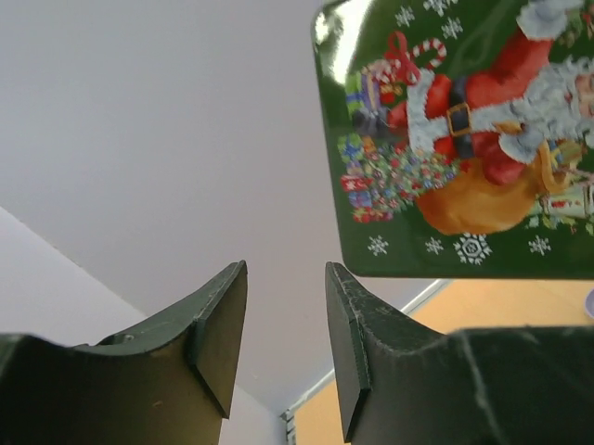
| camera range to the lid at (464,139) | 184 millimetres. |
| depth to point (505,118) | 174 millimetres. |
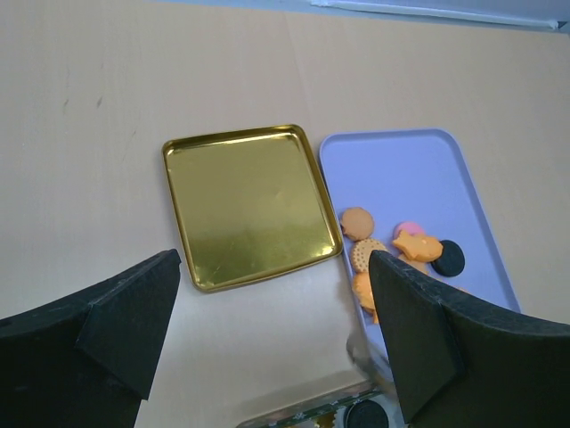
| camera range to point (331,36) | 520 millimetres. |
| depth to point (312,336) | 371 millimetres. |
